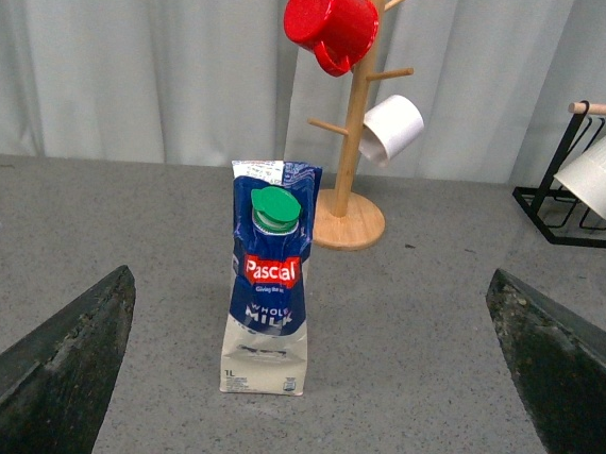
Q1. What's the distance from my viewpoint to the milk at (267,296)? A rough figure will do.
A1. That's 11in.

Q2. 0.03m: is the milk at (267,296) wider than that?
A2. Yes.

